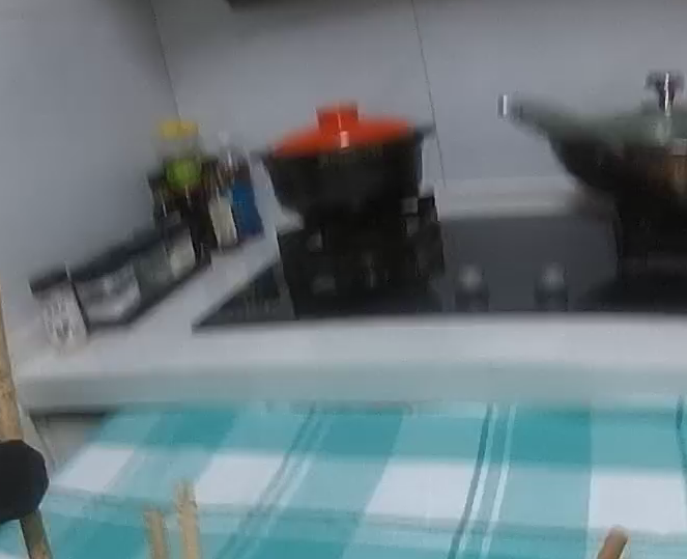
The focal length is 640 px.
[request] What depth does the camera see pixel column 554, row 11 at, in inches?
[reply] 37.1
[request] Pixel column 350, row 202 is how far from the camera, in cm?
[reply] 82.6
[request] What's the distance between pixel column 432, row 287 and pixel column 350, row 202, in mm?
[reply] 168
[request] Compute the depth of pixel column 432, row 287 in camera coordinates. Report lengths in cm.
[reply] 73.8
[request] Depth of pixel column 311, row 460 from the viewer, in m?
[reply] 0.543
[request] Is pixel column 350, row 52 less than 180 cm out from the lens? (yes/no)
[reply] yes
